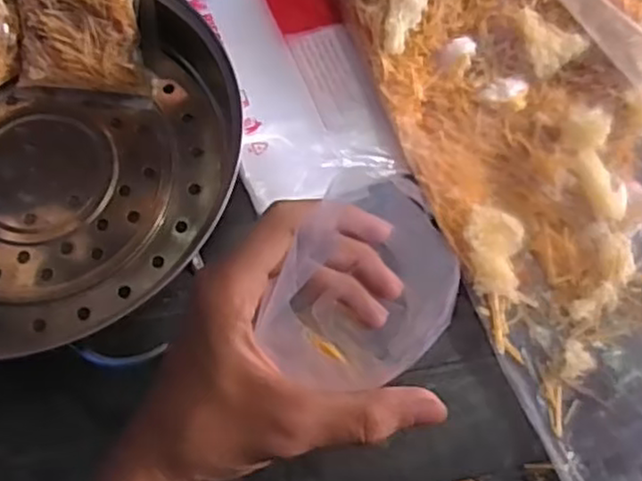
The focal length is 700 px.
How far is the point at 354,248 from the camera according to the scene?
31.0 cm

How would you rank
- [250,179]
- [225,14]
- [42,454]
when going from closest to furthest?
[42,454] < [250,179] < [225,14]

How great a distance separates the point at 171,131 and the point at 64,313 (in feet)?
0.45

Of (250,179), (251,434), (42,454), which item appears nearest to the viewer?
(251,434)

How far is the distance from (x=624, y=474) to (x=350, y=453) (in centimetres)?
14.7

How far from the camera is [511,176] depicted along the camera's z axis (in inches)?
17.60

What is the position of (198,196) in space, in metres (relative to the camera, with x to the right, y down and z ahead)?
(-0.079, -0.028, 0.437)

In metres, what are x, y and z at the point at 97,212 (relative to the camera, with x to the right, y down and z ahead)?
(-0.142, -0.018, 0.429)

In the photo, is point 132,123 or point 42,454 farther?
point 132,123

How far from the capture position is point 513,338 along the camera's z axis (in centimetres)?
41.9

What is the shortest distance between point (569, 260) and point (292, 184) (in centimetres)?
17.2

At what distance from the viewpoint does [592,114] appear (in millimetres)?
449

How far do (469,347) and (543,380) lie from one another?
0.04 m

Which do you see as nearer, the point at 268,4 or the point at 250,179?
the point at 250,179

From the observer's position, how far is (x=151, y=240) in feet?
1.39

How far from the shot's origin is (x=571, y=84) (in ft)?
1.52

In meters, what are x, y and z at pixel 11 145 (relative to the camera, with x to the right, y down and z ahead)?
(-0.207, -0.063, 0.446)

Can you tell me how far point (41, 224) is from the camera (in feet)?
1.39

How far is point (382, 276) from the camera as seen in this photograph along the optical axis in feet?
1.03

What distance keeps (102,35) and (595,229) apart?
12.99 inches

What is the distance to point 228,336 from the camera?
0.28m

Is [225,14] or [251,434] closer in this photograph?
[251,434]

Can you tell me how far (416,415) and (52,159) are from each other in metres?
0.30
